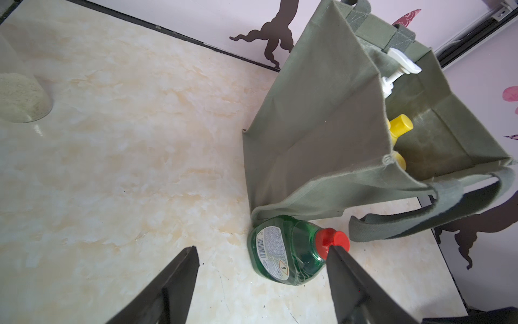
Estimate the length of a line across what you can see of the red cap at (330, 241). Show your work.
Actual span ~ 3.4 cm
Endpoints: (316, 247), (346, 236)
Apparent span = sqrt((346 - 316)**2 + (247 - 236)**2) = 32 px
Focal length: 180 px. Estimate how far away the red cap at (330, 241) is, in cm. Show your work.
Distance = focal length * actual span / apparent span = 180 * 3.4 / 32 = 19.1 cm
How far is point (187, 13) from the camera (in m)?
0.479
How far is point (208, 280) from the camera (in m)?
0.295
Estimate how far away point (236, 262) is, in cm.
32.1
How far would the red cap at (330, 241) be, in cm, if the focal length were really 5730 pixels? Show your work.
Distance = focal length * actual span / apparent span = 5730 * 3.4 / 32 = 608.8 cm
